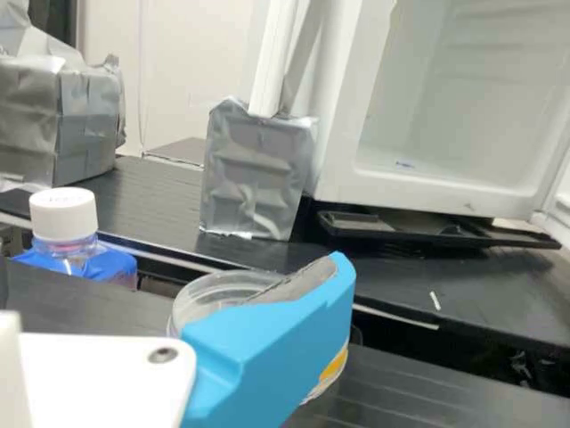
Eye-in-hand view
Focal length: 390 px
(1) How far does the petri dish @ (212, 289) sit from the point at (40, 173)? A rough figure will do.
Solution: Estimated: 28 cm.
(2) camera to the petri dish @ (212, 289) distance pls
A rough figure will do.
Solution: Somewhere near 22 cm.
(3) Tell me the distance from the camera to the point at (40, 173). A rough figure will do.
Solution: It's roughly 39 cm from the lens.
